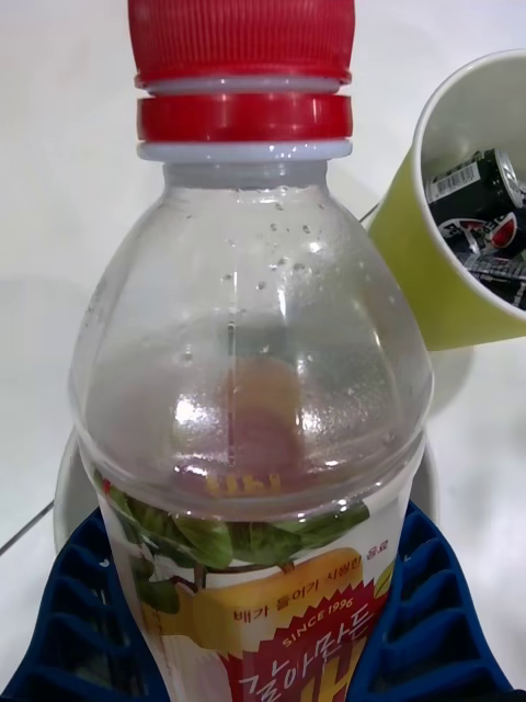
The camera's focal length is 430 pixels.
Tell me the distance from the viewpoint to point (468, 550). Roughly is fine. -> I'd estimate 46 centimetres.
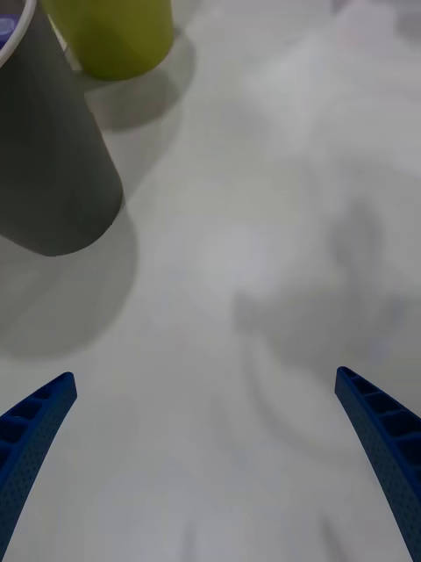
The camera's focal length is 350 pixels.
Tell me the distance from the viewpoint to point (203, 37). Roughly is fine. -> I'd estimate 52 centimetres.
